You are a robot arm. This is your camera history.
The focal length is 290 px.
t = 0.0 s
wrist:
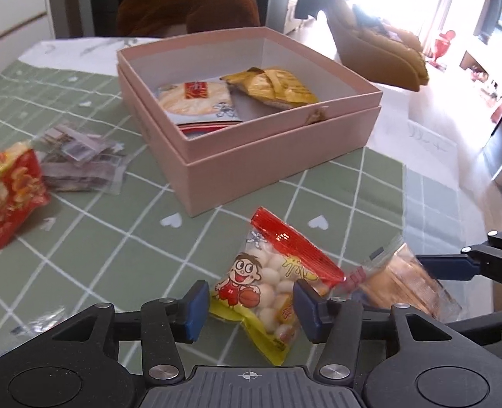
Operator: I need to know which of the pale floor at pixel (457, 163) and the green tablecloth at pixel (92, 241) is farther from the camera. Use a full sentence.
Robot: For the pale floor at pixel (457, 163) versus the green tablecloth at pixel (92, 241), the deeper object is the pale floor.
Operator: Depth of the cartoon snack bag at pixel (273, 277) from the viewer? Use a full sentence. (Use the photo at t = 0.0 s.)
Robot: The z-distance from the camera to the cartoon snack bag at pixel (273, 277) is 15.1 centimetres.
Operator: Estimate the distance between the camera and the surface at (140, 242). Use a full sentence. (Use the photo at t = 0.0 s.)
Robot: The surface at (140, 242) has a depth from the camera of 19.4 centimetres.
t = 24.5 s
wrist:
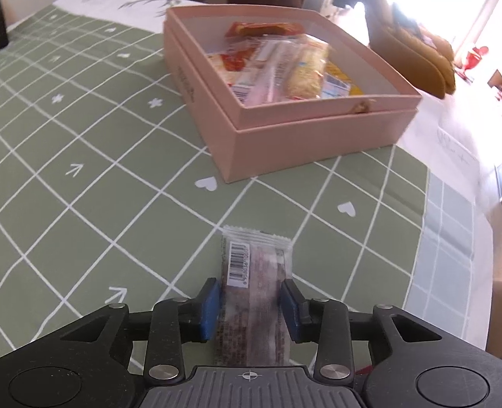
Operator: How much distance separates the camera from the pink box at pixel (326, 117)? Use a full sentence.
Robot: The pink box at pixel (326, 117) is at a depth of 20.0 centimetres.
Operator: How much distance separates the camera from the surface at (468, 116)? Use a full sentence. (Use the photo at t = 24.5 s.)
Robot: The distance between the lens and the surface at (468, 116) is 226.5 centimetres.
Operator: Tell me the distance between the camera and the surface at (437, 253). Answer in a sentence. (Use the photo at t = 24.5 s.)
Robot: The camera's distance to the surface at (437, 253) comes out to 21.9 centimetres.
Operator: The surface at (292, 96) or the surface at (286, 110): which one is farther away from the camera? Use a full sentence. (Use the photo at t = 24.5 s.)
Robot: In terms of distance to the camera, between the surface at (292, 96) and the surface at (286, 110) the larger belongs to the surface at (292, 96).
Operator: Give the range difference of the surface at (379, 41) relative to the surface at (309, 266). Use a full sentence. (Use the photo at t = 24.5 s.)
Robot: Taking the surface at (309, 266) as the reference, the surface at (379, 41) is farther away by 130.8 centimetres.
